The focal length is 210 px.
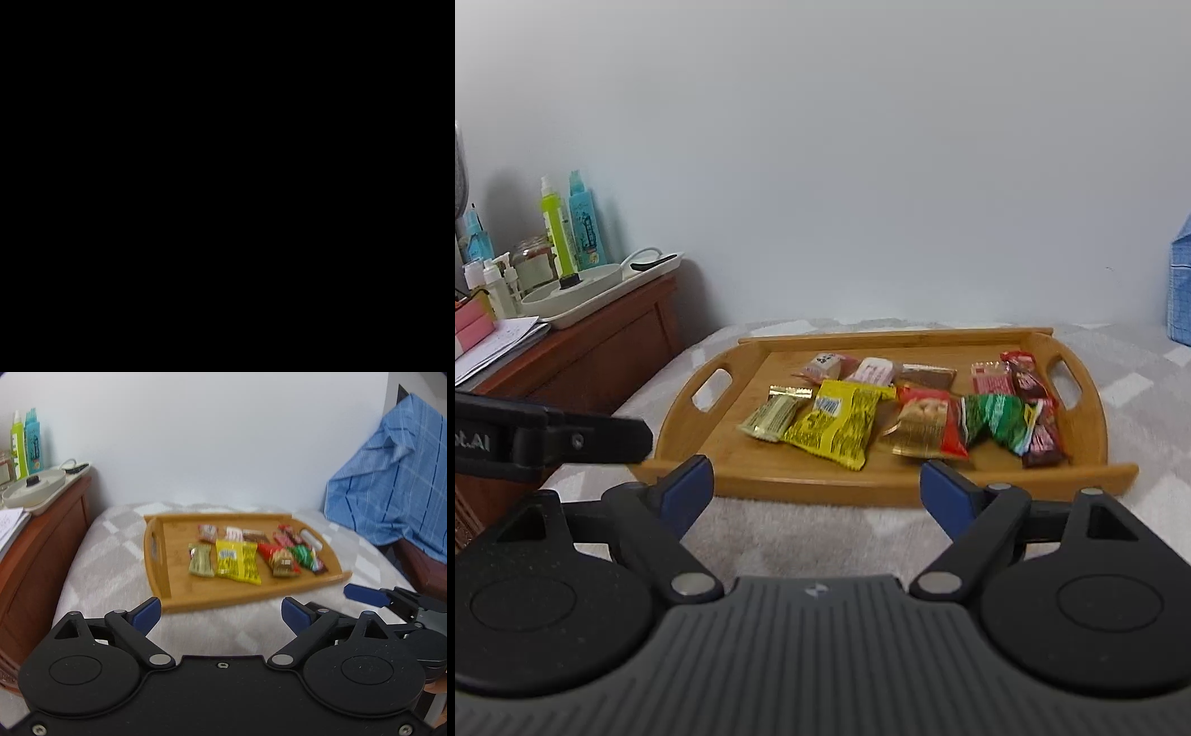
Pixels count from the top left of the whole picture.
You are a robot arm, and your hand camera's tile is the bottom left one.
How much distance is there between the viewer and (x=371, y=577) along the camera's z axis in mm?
403

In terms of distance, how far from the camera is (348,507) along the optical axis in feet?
2.221

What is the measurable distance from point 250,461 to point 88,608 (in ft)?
1.879

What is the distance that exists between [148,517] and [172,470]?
0.685 feet

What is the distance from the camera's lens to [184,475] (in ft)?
1.914

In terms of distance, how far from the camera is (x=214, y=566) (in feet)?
1.153

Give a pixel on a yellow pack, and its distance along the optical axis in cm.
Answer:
(237,561), 35.2 cm

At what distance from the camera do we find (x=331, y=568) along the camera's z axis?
37.5 cm

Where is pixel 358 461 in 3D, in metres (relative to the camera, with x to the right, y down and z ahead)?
(0.525, -0.340, 0.635)

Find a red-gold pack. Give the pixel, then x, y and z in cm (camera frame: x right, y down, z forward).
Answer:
[279, 560], at (9.3, 1.8, 33.3)

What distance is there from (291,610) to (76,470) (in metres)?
0.568

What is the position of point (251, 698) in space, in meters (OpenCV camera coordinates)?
(0.007, 0.040, 0.045)

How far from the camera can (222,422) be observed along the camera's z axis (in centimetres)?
51.2

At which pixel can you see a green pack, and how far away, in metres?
(303,554), 0.364 metres

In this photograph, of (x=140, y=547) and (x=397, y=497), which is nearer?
(x=140, y=547)

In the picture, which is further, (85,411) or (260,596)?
(85,411)

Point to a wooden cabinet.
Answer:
(42,545)

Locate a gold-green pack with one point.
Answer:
(199, 560)

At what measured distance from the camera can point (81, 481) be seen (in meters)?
0.401

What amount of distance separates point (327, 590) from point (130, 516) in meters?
0.476

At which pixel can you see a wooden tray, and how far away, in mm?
[168,565], 340 mm

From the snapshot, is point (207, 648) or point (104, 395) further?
point (104, 395)

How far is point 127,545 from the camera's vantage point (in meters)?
0.391
